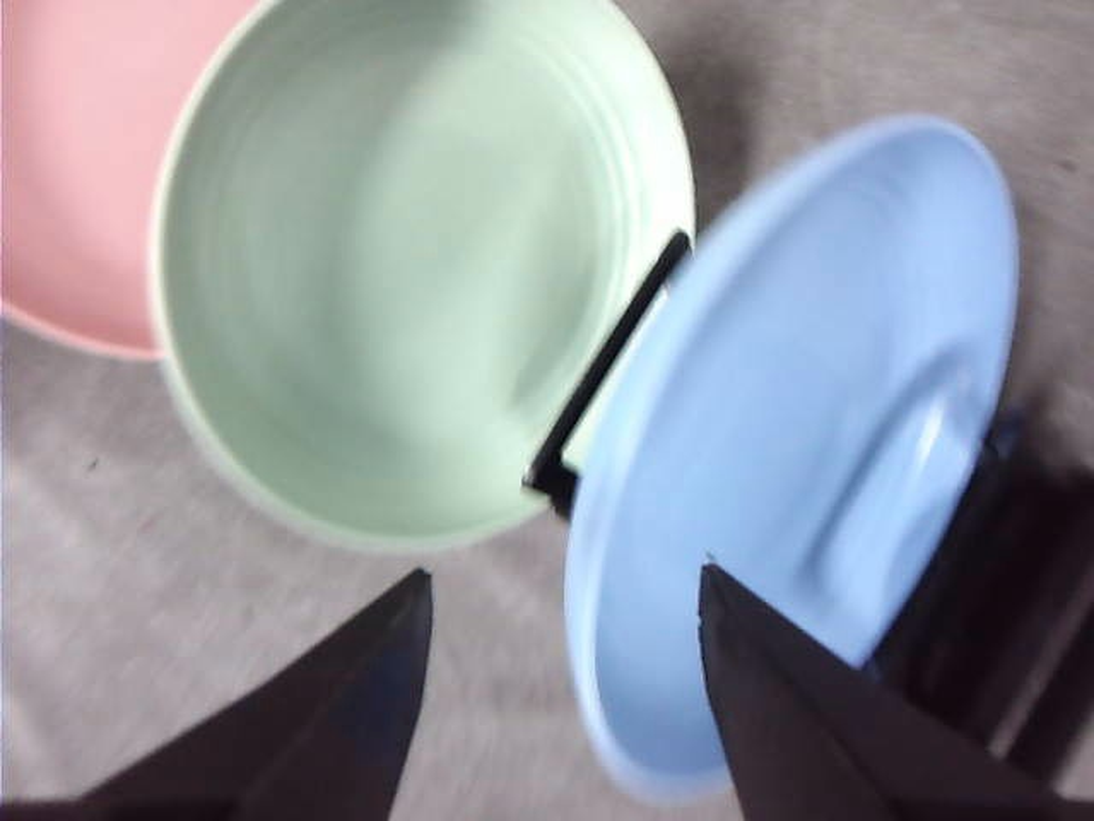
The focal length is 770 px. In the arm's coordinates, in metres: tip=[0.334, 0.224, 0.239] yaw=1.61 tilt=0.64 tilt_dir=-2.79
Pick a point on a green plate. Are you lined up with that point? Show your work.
Green plate: pixel (412, 257)
Going straight down, the gripper lands at: (635, 594)
Error right in the picture: about -0.080 m
Error up in the picture: about 0.114 m
Picture right, in the arm's axes = (cos(yaw), sin(yaw)) = (cos(1.61), sin(1.61)) = (-0.039, 0.999)
Picture up, in the arm's axes = (-sin(yaw), cos(yaw)) = (-0.999, -0.039)
Move = error right * picture right + error up * picture up = -0.080 * (-0.039, 0.999) + 0.114 * (-0.999, -0.039) = (-0.111, -0.084) m
Goal = tip + move = (0.334, 0.224) + (-0.111, -0.084) = (0.223, 0.140) m
Distance to move = sqrt((-0.111)^2 + (-0.084)^2) = 0.139 m
Lined up (within 0.02 m)? 0.139 >= 0.02, so no
